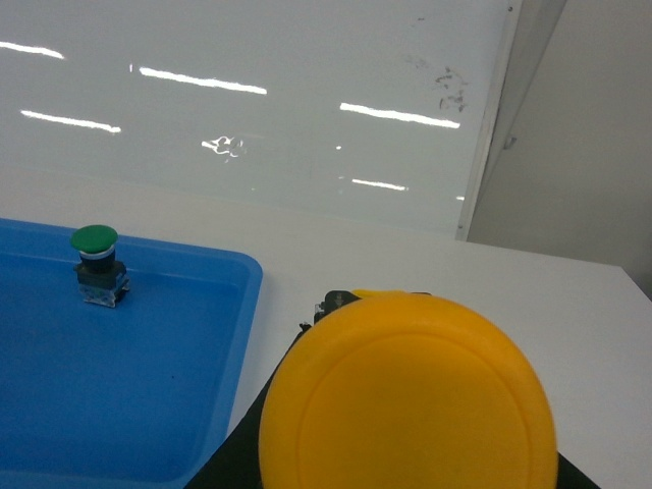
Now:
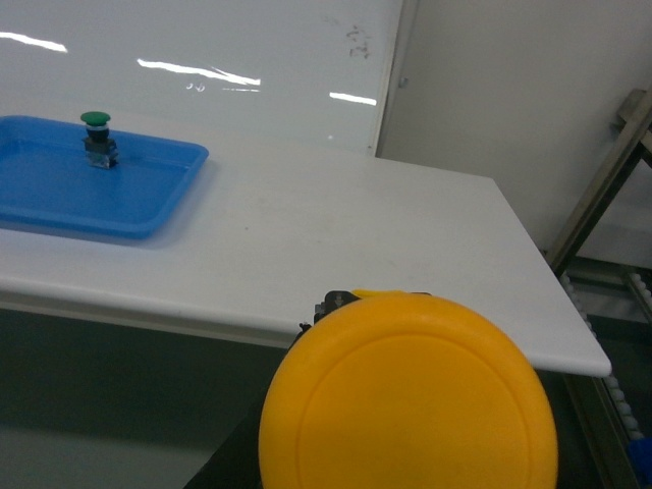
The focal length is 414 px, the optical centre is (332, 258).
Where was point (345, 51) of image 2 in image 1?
[434, 100]
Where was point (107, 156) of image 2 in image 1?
[112, 290]
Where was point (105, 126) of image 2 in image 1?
[110, 250]
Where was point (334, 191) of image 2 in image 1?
hidden
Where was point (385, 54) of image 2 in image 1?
[487, 104]
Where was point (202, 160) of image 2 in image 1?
[256, 285]
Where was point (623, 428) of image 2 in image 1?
out of view
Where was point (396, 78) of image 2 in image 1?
[501, 137]
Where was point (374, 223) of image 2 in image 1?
hidden
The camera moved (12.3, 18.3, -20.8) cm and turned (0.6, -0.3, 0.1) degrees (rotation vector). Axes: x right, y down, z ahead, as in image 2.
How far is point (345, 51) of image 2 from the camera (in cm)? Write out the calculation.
In image 1: (434, 100)
Lens distortion: small
With the camera's turn undone = (434, 100) rotated by (-0.6, 0.3, -0.1) degrees = (436, 105)
Parallax in x = 436 − 345 = 91 px
Pixels from centre = 436 − 332 = 104 px
Depth = (focal length × move right − pixels from centre × move ahead) ÷ parallax = (414 × 12.3 − 104 × (-20.8)) ÷ 91 = (5092.2 − (-2163.2)) ÷ 91 = 7255.4 ÷ 91 = 79.7 cm
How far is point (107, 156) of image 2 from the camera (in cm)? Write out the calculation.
In image 1: (112, 290)
Lens distortion: small
With the camera's turn undone = (112, 290) rotated by (-0.6, 0.3, -0.1) degrees = (115, 295)
Parallax in y = 295 − 156 = 139 px
Pixels from centre = 295 − 258 = 37 px
Depth = (focal length × move down − pixels from centre × move ahead) ÷ parallax = (414 × 18.3 − 37 × (-20.8)) ÷ 139 = (7576.2 − (-769.6)) ÷ 139 = 8345.8 ÷ 139 = 60.0 cm
